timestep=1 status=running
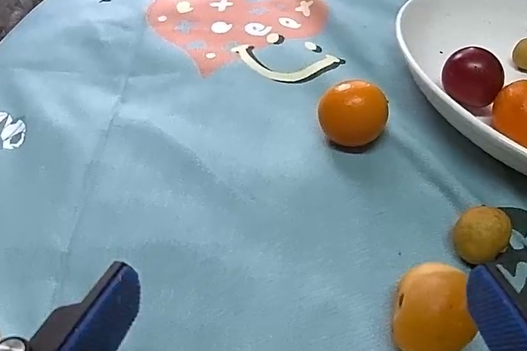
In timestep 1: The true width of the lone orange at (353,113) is 39 mm.
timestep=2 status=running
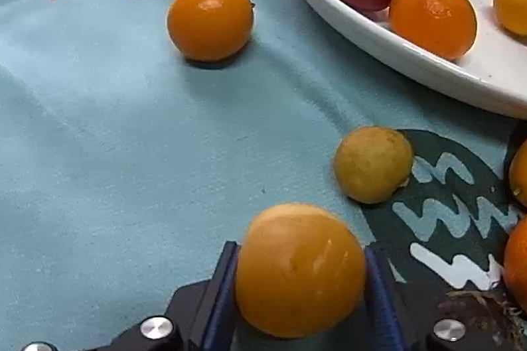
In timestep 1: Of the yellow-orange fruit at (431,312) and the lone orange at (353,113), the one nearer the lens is the yellow-orange fruit.
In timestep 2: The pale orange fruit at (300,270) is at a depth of 97 mm.
